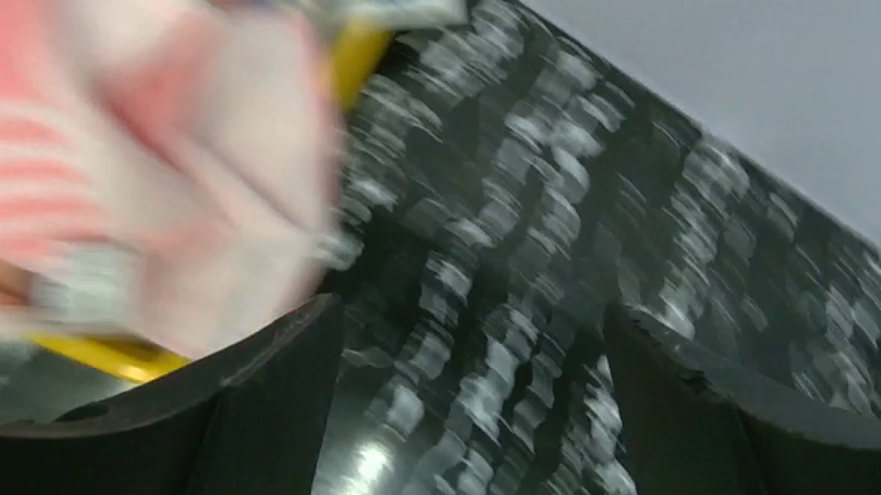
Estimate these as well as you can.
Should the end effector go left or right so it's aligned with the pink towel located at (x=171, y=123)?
left

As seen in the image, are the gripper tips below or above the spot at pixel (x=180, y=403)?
above

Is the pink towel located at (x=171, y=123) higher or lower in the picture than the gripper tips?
higher

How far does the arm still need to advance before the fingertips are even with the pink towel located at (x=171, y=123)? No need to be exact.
0.15 m

